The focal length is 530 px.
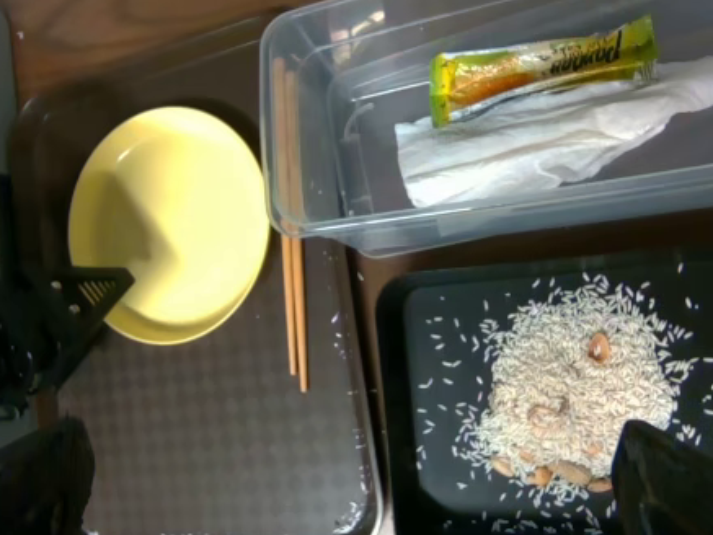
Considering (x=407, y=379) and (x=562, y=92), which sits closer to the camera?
(x=562, y=92)

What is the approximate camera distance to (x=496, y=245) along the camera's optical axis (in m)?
0.355

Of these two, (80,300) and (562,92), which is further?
(80,300)

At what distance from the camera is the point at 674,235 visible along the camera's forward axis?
32.6 cm

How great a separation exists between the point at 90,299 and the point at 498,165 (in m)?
0.297

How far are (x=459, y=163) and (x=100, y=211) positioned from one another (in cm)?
30.6

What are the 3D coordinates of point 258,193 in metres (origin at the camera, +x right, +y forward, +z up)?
(-0.075, 0.406, 0.057)

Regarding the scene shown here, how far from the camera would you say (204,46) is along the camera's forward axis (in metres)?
0.424

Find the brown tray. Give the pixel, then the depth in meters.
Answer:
(219, 454), 0.407 meters

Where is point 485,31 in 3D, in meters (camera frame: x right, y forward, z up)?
(0.082, 0.337, 0.149)

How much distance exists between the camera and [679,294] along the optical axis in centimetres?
32.2

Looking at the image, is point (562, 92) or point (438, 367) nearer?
point (562, 92)

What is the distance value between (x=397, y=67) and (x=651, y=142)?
0.547 feet

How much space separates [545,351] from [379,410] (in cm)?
11.9

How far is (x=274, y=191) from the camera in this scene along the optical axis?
0.282 meters

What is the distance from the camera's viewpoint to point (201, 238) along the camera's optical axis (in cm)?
41.8

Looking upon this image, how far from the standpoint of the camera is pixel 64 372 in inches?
13.85

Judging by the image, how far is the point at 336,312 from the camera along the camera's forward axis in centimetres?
38.4
